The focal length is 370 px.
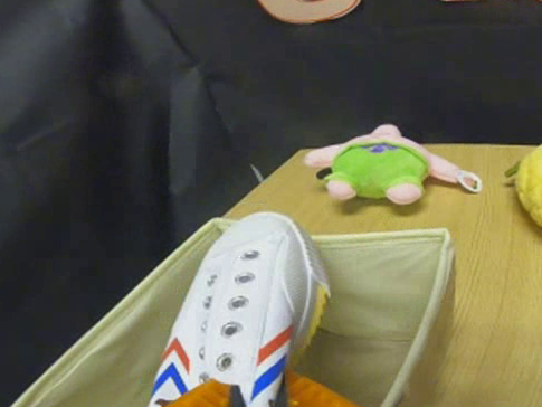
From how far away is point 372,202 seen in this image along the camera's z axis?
537 mm

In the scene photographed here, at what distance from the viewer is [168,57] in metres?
0.890

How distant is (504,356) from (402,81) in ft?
2.027

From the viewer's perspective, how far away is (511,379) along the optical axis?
20.8 centimetres

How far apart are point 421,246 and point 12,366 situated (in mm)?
921

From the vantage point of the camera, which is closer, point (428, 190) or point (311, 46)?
point (428, 190)

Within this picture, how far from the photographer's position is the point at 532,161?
32.9 centimetres

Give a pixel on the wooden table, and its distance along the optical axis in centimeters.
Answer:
(540,355), 21.4 centimeters

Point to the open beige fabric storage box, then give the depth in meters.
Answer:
(395, 310), 0.242 meters

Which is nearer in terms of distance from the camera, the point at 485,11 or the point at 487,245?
the point at 487,245

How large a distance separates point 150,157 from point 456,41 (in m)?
0.792

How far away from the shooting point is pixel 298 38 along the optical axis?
72.7cm

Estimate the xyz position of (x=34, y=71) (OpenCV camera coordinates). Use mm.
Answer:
(-530, -369, 660)

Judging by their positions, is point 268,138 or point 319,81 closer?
point 319,81

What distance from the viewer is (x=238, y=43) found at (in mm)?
814

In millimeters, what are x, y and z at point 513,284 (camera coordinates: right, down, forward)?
(239, 82, 294)

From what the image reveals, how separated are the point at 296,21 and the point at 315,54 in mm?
94

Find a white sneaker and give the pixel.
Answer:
[240, 310]

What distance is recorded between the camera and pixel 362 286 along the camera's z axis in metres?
0.239

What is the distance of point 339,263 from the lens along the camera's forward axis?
0.230 metres
